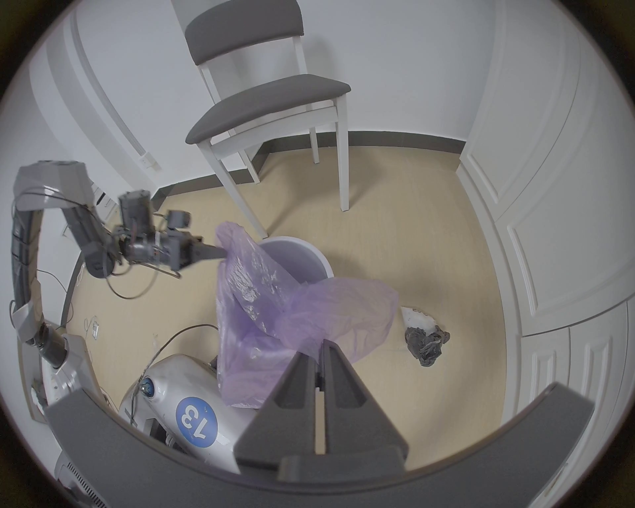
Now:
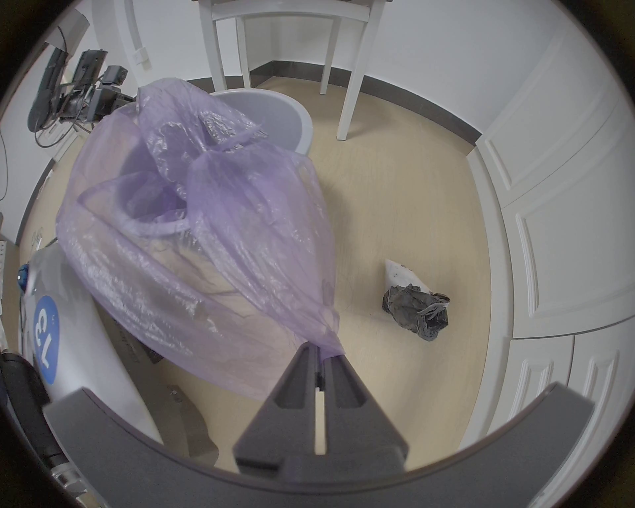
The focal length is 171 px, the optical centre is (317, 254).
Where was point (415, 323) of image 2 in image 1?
[419, 357]
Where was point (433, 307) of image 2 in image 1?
[428, 345]
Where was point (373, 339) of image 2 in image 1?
[404, 366]
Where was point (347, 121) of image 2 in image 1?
[346, 193]
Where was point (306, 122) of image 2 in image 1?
[328, 270]
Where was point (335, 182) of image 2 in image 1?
[351, 254]
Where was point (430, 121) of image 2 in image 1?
[414, 150]
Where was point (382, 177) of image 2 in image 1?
[386, 235]
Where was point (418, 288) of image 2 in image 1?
[422, 330]
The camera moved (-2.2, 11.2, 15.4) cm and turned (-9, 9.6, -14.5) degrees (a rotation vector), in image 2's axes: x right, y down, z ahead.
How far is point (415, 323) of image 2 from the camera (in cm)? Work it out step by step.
Same point in image 1: (419, 357)
Lens distortion: too large to triangulate
Depth ≈ 19.0 cm
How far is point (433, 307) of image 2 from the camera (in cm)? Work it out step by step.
Same point in image 1: (428, 345)
Lens distortion: too large to triangulate
Depth ≈ 18.9 cm
